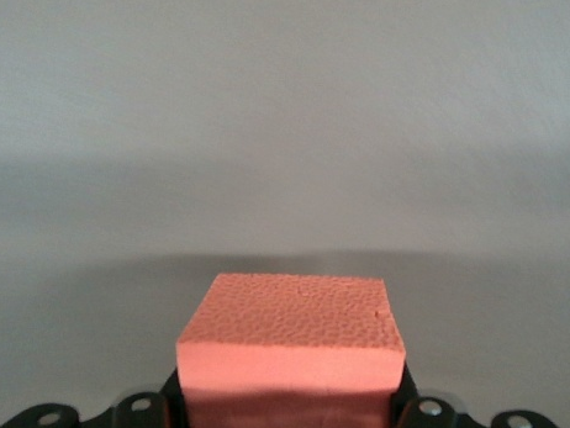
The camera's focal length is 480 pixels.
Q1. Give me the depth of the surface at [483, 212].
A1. approximately 0.238 meters

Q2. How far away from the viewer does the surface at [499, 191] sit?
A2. approximately 0.237 meters

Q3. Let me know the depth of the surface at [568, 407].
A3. approximately 0.252 meters

